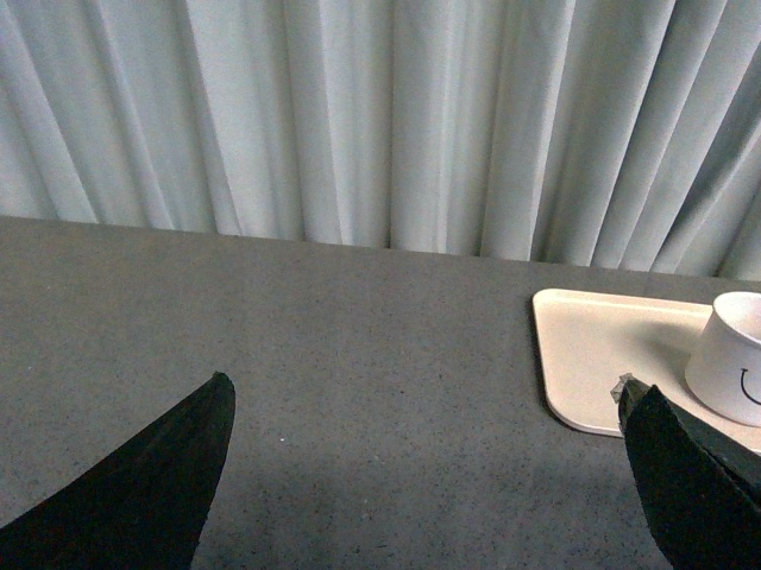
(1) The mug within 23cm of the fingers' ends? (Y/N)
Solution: N
